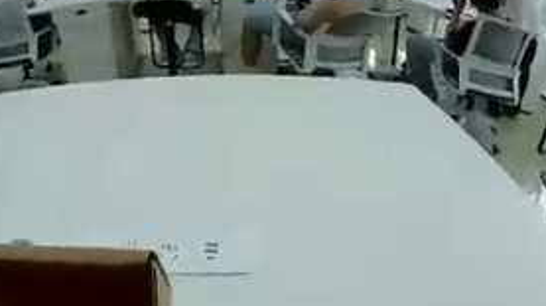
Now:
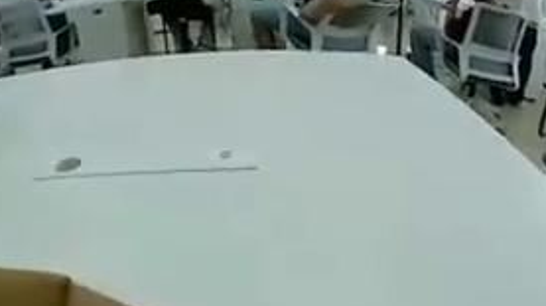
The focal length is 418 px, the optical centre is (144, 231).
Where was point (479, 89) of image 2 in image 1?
[477, 102]
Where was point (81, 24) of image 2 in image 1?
[64, 26]
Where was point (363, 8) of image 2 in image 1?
[361, 17]
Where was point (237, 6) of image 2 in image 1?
[227, 10]
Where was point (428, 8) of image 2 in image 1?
[425, 16]
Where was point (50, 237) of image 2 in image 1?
out of view
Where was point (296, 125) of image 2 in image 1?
[300, 195]
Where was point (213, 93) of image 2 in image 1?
[200, 140]
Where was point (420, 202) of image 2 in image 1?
out of view
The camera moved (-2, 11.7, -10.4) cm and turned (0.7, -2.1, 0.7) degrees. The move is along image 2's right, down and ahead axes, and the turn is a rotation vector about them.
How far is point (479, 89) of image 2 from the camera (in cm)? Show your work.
In image 1: (477, 102)
Lens distortion: too large to triangulate
Depth by eye ≈ 218.7 cm
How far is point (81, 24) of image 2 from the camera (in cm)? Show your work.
In image 1: (64, 26)
Lens distortion: too large to triangulate
Depth by eye ≈ 285.8 cm
